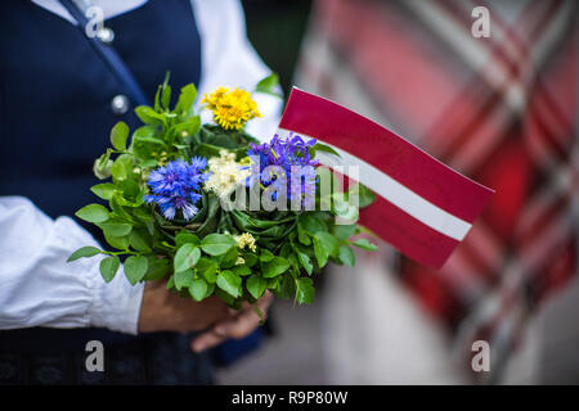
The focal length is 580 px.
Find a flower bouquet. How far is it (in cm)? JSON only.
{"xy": [220, 203], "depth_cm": 42.8}
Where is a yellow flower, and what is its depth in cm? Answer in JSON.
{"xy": [230, 107], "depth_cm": 43.7}
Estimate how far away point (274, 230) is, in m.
0.430
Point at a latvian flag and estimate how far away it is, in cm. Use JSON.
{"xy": [393, 176], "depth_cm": 47.0}
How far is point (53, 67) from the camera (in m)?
0.499
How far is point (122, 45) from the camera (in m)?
0.548
